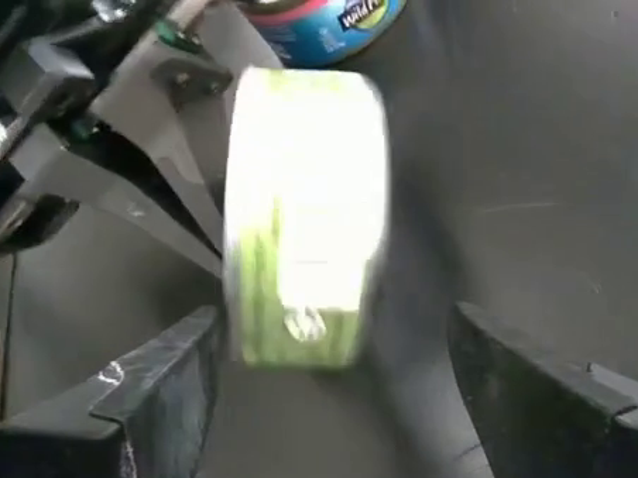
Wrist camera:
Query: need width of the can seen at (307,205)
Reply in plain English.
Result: It measures about 0.040 m.
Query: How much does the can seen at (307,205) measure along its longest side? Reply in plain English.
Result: 0.083 m, roughly.
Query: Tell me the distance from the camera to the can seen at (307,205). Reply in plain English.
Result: It's 0.111 m away.
